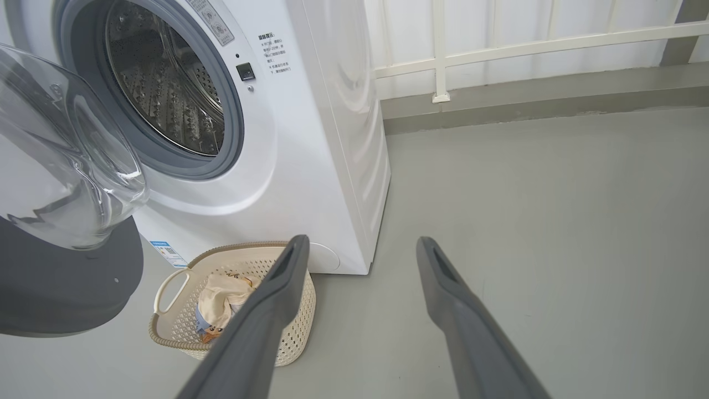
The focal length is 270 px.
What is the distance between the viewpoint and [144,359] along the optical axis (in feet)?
1.89

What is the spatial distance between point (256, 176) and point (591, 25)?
117.0 centimetres

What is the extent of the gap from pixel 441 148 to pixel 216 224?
0.76 metres

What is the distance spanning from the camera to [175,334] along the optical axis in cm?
50.7

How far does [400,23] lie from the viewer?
101.8cm

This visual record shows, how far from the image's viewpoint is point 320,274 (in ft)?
2.12

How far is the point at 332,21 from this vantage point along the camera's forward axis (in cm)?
40.8

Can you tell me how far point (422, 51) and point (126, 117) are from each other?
98.8cm

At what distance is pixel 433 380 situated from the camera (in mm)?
421

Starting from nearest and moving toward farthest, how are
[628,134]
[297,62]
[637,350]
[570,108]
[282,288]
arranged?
[282,288] < [297,62] < [637,350] < [628,134] < [570,108]

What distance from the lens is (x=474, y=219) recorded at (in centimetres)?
66.8

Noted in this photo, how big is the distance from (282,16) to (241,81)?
117 mm

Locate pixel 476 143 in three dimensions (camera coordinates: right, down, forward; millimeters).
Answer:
(428, -200, 951)

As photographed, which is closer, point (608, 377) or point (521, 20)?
point (608, 377)

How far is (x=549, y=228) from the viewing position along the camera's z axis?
0.59 meters

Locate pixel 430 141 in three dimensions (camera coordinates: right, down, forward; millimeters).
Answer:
(292, -222, 1031)

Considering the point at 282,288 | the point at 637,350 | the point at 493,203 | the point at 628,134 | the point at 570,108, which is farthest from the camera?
the point at 570,108

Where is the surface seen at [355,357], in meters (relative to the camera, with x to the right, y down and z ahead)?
(0.004, 0.275, 0.477)

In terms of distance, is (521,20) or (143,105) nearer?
(143,105)

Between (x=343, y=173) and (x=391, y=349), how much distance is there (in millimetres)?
316

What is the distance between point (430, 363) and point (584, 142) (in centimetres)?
81.1

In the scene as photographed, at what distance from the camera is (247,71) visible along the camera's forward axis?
37.2 centimetres

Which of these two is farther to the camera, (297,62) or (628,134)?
(628,134)
